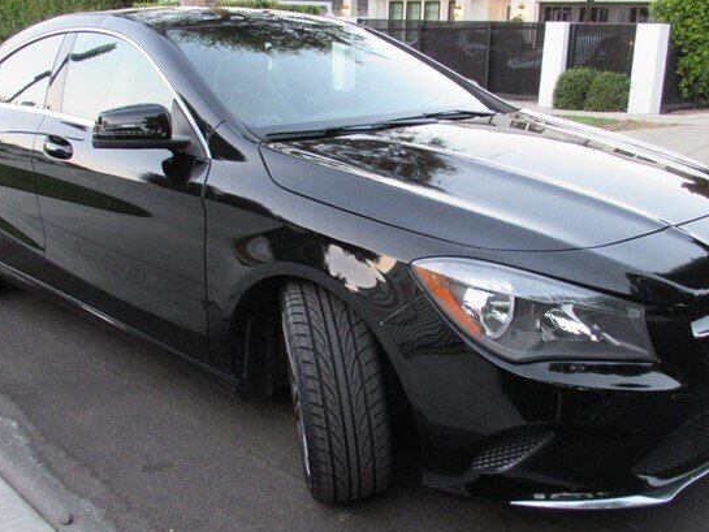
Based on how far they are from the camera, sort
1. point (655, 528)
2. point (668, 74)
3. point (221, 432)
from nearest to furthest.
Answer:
point (655, 528)
point (221, 432)
point (668, 74)

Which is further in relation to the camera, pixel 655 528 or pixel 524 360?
pixel 655 528

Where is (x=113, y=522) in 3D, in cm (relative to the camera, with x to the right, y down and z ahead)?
(-81, 86, 267)

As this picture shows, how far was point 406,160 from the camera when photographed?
2717 mm

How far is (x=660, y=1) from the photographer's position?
14.8 metres

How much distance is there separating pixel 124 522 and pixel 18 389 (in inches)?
49.3

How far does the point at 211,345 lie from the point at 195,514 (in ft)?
1.95

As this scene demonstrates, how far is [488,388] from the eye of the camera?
7.04 ft

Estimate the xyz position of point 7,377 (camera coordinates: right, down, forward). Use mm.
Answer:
(-1652, 531, 3735)

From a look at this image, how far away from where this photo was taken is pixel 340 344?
243cm

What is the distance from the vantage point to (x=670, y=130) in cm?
1267

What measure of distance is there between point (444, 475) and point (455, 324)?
0.47 metres

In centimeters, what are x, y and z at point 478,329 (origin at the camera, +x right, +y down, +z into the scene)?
(33, 17, 216)

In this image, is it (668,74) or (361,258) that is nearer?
(361,258)

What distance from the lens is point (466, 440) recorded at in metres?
2.24

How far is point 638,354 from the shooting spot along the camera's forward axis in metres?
2.11

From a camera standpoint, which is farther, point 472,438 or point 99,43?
point 99,43

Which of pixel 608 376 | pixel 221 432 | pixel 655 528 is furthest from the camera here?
pixel 221 432

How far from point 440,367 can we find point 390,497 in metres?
0.76

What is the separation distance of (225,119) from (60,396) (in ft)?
5.07

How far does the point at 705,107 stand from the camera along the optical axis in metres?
16.0

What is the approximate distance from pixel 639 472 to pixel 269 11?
2.93 m

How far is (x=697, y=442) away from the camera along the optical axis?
89.9 inches
